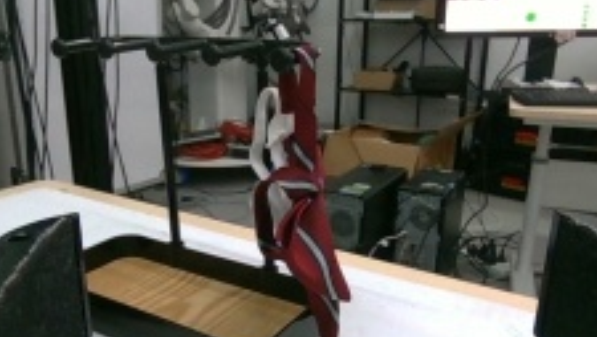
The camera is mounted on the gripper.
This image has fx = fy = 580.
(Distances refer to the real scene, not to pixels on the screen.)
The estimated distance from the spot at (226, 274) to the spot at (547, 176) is 1.56 m.
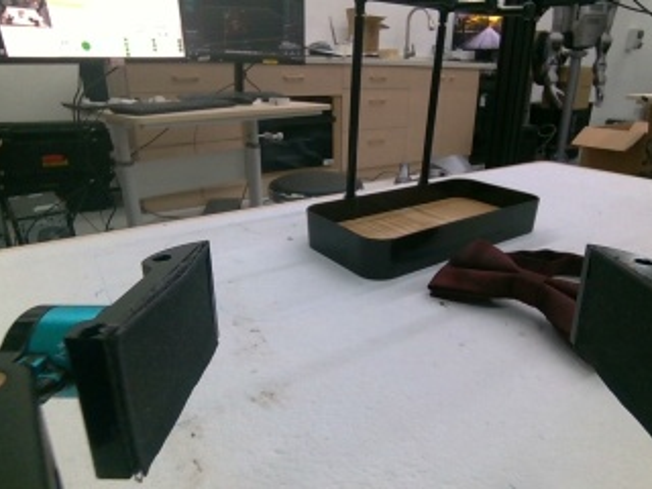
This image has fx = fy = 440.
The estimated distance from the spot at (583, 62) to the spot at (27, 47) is 3.55 m.
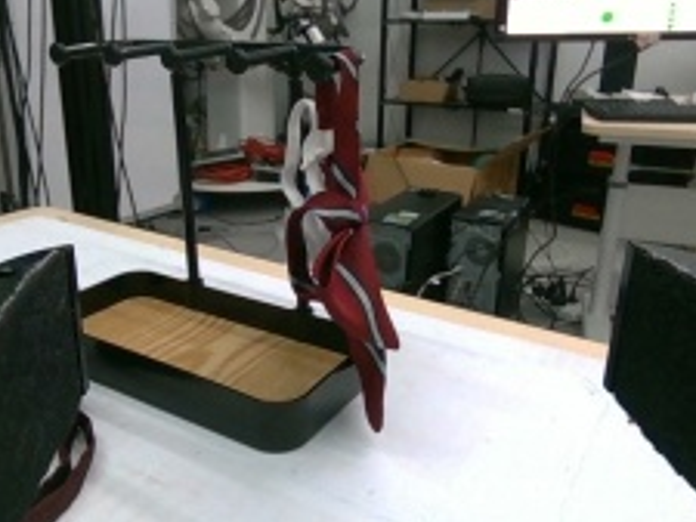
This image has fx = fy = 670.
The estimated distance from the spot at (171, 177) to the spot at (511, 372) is 2.42 m.
